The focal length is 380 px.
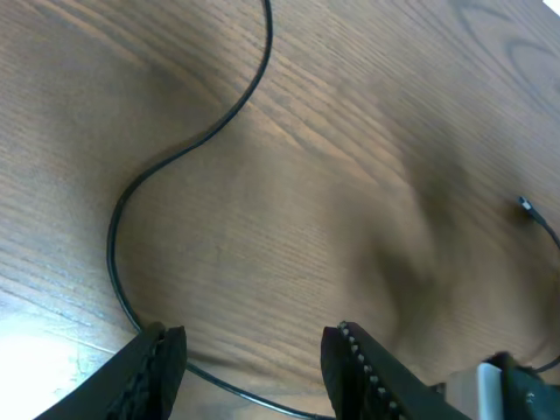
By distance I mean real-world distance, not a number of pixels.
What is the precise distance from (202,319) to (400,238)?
19.8 centimetres

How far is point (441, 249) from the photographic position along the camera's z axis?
0.383m

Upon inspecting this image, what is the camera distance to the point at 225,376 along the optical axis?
10.71 inches

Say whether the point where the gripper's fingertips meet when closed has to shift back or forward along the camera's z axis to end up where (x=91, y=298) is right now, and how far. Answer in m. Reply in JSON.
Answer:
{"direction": "forward", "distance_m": 0.143}

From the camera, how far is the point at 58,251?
232 millimetres

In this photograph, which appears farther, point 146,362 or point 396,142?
point 396,142

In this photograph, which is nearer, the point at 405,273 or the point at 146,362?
the point at 146,362

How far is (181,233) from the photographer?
0.269 metres

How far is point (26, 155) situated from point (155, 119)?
87 millimetres

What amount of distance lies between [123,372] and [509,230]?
46.1 centimetres

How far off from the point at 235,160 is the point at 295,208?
0.209ft

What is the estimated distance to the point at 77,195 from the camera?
0.790ft

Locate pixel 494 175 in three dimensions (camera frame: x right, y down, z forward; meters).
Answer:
(0.235, -0.038, 0.432)

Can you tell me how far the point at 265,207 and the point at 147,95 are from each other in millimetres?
121

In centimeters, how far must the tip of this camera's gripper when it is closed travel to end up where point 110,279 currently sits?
18.3

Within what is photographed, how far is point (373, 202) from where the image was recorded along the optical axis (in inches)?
13.82

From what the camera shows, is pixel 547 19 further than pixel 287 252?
Yes

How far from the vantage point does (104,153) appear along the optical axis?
251mm

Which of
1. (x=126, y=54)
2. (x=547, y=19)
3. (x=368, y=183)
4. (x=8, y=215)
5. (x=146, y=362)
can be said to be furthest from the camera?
(x=547, y=19)

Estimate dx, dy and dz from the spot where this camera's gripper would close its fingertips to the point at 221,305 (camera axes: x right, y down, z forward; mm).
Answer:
(-36, 36, 181)

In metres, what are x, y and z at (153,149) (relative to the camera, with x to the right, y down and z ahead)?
(-0.091, -0.043, 0.266)

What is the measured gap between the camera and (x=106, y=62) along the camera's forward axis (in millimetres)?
259

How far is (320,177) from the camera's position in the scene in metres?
0.328

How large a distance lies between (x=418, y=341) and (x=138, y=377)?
33.6 centimetres

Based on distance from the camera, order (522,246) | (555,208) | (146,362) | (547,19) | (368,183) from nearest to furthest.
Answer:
(146,362)
(368,183)
(522,246)
(555,208)
(547,19)

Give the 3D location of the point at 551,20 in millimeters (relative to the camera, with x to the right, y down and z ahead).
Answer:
(356, -250, 520)

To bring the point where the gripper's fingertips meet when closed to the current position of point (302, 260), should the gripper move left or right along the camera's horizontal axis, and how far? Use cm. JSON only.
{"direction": "right", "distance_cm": 2.5}
